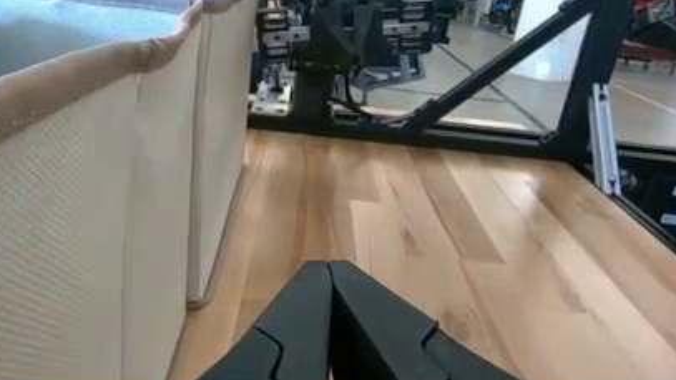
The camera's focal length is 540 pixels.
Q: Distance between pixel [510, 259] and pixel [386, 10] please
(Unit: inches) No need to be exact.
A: Somewhere around 11 inches.
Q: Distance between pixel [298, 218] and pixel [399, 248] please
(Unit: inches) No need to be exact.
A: Somewhere around 4 inches.
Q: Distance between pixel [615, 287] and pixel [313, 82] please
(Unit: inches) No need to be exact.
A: Somewhere around 18 inches.
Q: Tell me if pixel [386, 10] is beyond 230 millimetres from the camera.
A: yes
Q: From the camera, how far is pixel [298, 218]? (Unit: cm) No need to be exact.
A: I'd estimate 53 centimetres.
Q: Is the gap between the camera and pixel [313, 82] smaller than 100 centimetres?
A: yes
